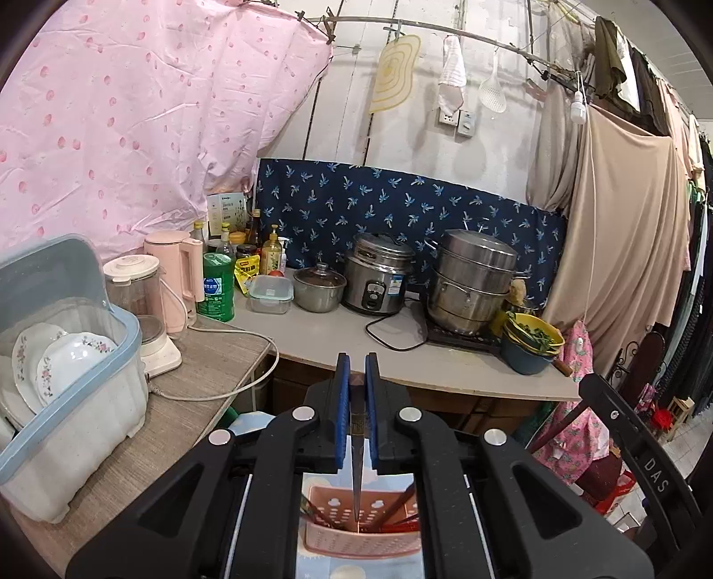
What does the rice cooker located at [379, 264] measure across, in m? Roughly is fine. 0.23 metres
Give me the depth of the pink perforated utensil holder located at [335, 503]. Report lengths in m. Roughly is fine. 0.28 metres
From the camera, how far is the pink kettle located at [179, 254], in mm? 553 millimetres
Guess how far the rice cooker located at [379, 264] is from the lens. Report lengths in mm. 924 millimetres
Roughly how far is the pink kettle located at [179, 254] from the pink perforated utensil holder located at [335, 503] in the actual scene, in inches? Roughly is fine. 24 inches
